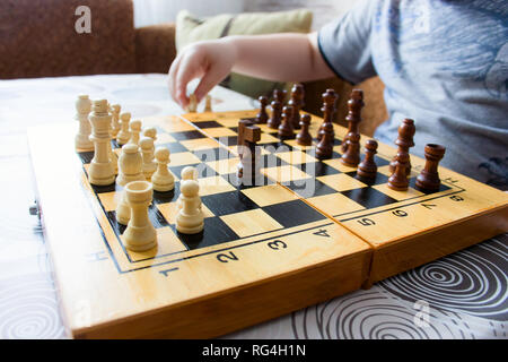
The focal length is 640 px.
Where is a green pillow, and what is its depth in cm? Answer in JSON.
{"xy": [242, 27], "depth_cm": 172.6}
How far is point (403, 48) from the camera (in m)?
1.106
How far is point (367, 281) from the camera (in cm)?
69.7
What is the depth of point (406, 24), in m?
1.100
